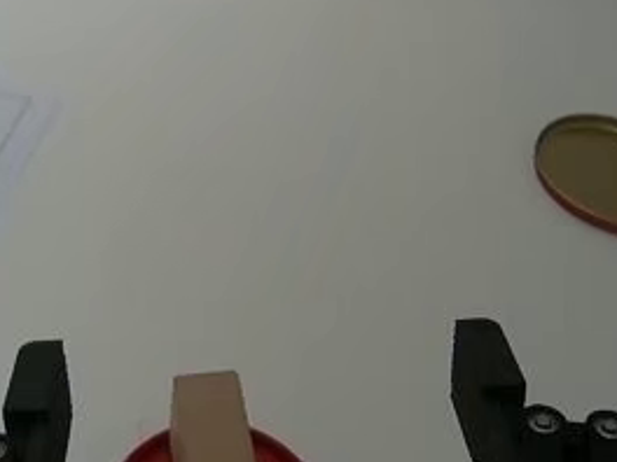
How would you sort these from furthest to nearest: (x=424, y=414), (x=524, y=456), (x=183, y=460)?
(x=424, y=414), (x=183, y=460), (x=524, y=456)

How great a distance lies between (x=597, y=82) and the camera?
0.40 metres

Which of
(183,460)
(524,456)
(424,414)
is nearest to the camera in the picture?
(524,456)

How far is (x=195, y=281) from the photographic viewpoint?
0.32 metres

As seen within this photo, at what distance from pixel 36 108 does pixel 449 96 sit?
0.17 m

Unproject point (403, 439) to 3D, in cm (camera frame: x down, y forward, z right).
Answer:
(6.2, 29.1, 2.8)

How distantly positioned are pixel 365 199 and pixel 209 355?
0.09 metres

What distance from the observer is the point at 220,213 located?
1.093 feet

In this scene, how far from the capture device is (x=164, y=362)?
11.61 inches

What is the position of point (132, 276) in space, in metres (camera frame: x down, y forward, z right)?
(0.015, 0.312, -0.060)

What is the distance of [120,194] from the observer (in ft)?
1.09

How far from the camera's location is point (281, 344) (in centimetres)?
30.5

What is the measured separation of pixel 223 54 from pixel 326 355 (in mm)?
144

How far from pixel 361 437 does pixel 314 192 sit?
96 millimetres

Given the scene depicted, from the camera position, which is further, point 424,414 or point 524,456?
point 424,414

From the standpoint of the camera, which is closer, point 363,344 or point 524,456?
point 524,456

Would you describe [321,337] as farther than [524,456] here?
Yes

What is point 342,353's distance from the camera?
306 mm

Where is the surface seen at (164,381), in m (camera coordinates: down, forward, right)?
(0.046, 0.291, -0.045)

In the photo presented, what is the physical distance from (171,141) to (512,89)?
0.485 ft

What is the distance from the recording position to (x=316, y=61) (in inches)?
15.27

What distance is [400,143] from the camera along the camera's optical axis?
0.37 m

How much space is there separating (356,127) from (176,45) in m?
0.08
